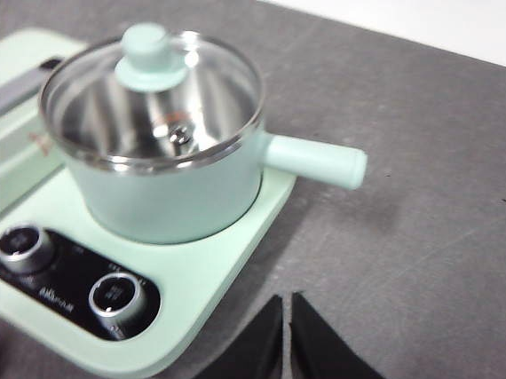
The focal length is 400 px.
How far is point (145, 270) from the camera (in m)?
0.300
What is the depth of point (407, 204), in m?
0.432
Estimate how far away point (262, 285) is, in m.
0.360
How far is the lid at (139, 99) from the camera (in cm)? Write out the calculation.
True size ≈ 15.2 cm
Edges: (43, 115), (260, 80)
Apparent size = √((260 − 43)² + (115 − 80)²) = 220 px
Distance = focal length × true size ÷ apparent size = 400 × 15.2 ÷ 220 = 27.6 cm
